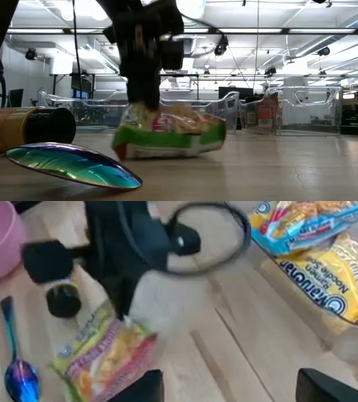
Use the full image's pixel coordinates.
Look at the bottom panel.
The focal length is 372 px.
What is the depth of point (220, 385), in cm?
42.5
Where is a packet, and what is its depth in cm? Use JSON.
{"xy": [106, 361], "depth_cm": 43.2}
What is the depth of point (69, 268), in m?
0.36
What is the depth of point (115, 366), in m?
0.43
